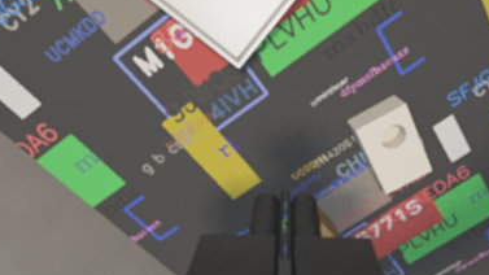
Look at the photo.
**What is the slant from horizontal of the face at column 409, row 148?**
1°

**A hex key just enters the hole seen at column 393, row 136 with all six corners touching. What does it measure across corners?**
2.0 cm

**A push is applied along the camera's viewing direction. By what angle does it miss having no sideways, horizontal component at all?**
25°

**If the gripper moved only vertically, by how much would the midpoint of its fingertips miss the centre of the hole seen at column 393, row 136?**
11.6 cm

